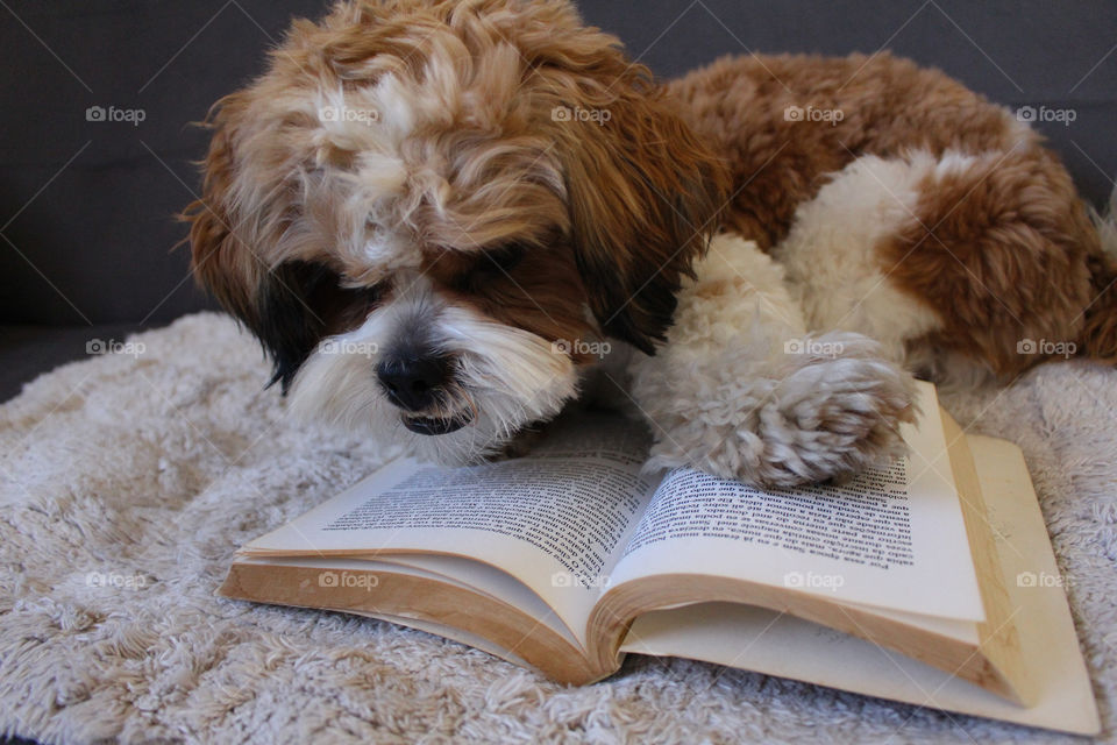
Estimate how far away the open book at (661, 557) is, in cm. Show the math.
Edges: (224, 579), (1087, 662)
Actual size ≈ 27.2 cm
Size in the image = √((1087 − 224)² + (662 − 579)²) = 867 px
Focal length ≈ 1340 px
Depth = focal length × actual size ÷ size in the image = 1340 × 27.2 ÷ 867 = 42.0 cm
